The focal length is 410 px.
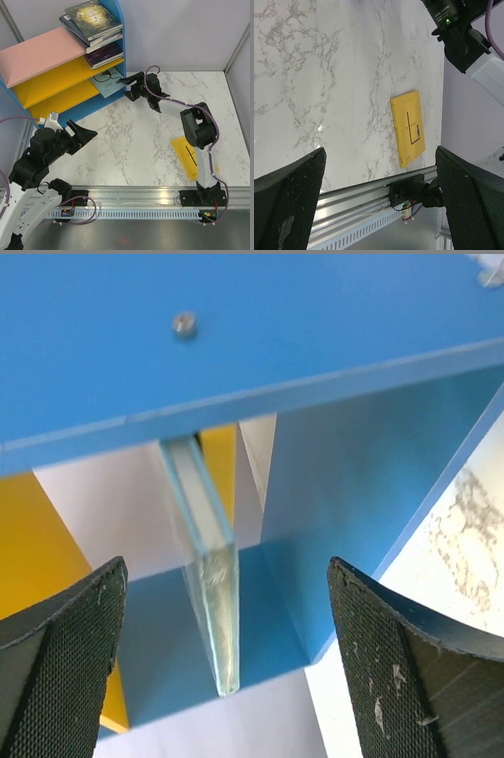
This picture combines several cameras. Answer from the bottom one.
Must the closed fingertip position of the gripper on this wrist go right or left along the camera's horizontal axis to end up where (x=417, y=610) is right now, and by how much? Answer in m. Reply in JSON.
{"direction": "right", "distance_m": 0.048}

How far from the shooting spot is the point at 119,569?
13.5 cm

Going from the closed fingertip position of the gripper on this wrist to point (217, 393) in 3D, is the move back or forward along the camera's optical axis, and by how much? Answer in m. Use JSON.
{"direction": "back", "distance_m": 0.021}

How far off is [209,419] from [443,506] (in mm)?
176

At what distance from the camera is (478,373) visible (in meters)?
0.18

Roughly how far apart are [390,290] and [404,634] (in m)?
0.14

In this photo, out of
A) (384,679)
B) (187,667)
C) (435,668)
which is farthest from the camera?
(187,667)

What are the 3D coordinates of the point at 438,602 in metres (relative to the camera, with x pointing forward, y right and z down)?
(0.277, 0.123, 0.064)

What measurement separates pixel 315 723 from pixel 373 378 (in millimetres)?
727

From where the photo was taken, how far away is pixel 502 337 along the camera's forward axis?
0.15 metres

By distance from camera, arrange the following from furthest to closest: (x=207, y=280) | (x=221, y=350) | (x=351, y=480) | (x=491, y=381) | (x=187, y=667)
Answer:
(x=187, y=667) → (x=351, y=480) → (x=491, y=381) → (x=207, y=280) → (x=221, y=350)

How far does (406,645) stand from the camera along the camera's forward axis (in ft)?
0.28

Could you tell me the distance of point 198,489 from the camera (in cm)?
12.7

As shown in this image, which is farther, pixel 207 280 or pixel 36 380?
pixel 207 280

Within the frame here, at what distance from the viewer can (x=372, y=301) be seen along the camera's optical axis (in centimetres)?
16.0

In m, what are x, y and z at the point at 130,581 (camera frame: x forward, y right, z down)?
(0.646, -0.196, 0.120)

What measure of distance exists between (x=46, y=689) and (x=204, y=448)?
0.09 m

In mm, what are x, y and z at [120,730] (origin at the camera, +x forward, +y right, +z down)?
(487, -160, 273)

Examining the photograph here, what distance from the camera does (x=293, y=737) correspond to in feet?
2.34

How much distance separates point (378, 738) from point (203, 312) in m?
0.14

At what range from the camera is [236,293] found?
15.7 centimetres

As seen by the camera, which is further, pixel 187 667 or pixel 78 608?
pixel 187 667

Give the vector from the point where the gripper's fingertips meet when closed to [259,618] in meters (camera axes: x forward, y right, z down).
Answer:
(0.448, 0.021, 0.143)

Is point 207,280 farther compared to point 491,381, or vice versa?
point 491,381

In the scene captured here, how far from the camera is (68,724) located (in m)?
0.09

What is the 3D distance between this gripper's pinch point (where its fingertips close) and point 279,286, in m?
0.11

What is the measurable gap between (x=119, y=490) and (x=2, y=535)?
1.340 feet
